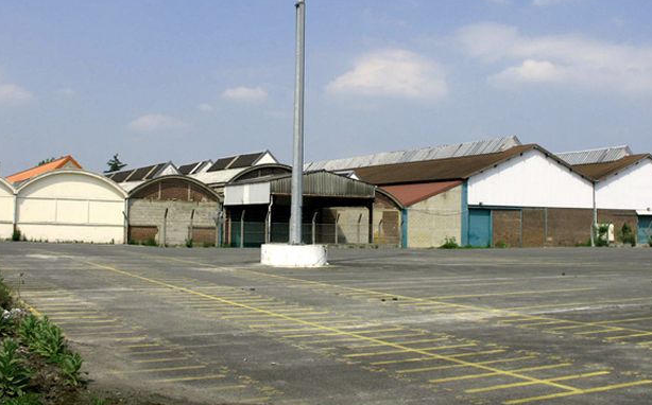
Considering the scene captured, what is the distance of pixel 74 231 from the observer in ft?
172

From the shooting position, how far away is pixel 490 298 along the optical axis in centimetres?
1870

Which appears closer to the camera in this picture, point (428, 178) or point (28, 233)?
point (28, 233)

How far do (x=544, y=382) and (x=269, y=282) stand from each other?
13.8 metres

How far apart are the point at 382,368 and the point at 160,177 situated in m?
45.6

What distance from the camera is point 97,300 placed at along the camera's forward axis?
16.6 meters

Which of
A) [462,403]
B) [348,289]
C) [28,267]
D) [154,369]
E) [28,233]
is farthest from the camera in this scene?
[28,233]

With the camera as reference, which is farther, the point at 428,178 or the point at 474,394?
the point at 428,178

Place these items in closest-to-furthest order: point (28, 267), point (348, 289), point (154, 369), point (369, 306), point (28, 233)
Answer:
point (154, 369), point (369, 306), point (348, 289), point (28, 267), point (28, 233)

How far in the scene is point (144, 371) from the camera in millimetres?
9281

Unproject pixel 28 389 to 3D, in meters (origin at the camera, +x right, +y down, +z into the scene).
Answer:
(-3.21, 2.02, 7.60)

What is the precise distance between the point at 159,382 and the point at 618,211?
6435cm

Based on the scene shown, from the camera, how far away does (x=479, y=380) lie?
30.0 feet

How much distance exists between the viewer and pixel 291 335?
40.6 feet

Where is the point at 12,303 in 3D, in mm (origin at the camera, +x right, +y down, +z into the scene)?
(-6580, 2127, 14782)

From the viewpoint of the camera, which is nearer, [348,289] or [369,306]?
[369,306]

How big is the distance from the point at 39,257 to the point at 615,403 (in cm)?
2835

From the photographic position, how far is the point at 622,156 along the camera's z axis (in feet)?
240

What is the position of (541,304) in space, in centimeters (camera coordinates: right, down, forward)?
(520, 248, 1748)

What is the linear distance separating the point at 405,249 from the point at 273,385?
143 feet

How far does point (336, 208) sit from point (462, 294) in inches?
1451

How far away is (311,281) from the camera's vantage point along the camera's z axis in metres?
22.7

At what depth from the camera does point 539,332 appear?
13208mm
